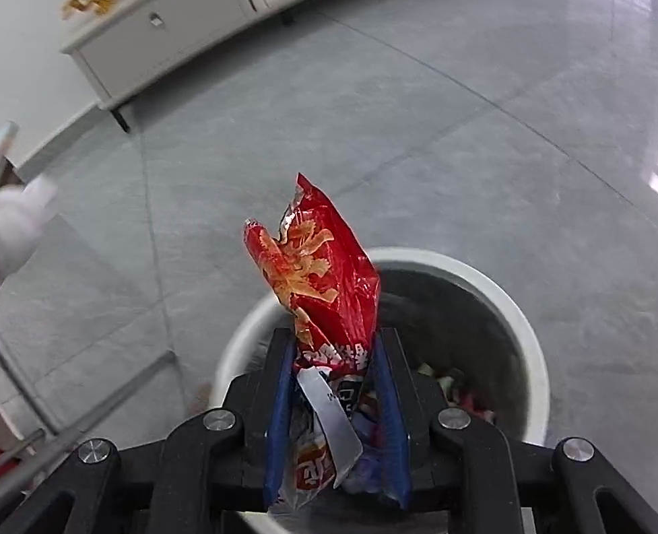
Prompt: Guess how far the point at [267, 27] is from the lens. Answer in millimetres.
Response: 1447 mm

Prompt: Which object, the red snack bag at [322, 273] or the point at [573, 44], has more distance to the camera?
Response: the point at [573, 44]

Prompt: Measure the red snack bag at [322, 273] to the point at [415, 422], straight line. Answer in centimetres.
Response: 5.8 cm

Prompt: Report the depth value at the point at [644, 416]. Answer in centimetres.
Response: 39.0 cm

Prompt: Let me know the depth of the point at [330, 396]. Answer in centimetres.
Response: 11.0 cm

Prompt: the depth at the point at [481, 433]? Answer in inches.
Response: 3.0 in

